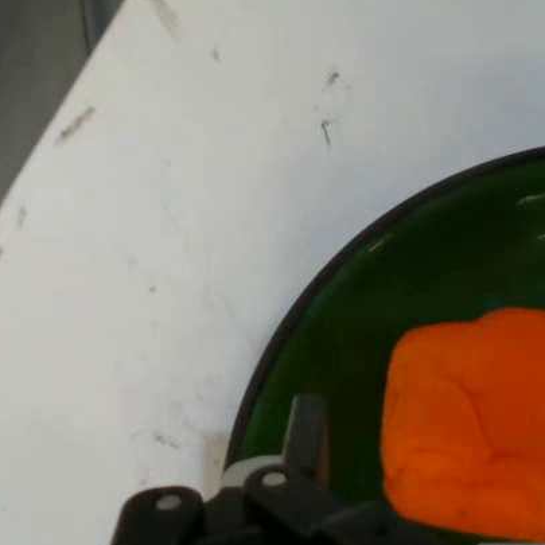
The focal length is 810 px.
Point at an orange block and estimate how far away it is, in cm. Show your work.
Position in the image: (481, 435)
Endpoints: (474, 532), (487, 316)
Apparent size = √((487 - 474)² + (532 - 316)²) = 216 px
Physical size ≈ 5.5 cm
Distance from the camera = focal length · physical size / apparent size = 810 · 5.5 / 216 = 20.6 cm
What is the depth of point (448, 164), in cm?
27.8
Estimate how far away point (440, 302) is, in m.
0.257
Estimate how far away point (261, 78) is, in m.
0.300
